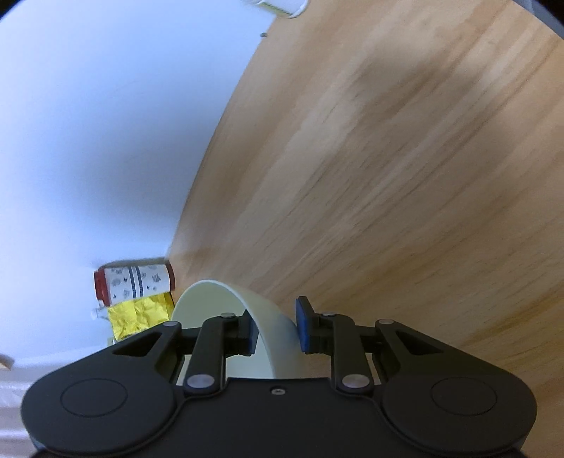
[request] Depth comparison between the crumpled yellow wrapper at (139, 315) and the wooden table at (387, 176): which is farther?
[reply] The crumpled yellow wrapper, I'd say.
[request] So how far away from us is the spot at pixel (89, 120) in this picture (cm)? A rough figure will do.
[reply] Estimated at 23 cm.
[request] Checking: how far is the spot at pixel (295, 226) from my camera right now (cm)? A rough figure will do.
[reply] The spot at pixel (295, 226) sits about 25 cm away.
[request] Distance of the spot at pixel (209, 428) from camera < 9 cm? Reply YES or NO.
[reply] YES
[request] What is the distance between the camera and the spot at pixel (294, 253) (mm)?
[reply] I'd say 253 mm.
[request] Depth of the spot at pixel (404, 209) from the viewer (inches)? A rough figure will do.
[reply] 6 in or so.
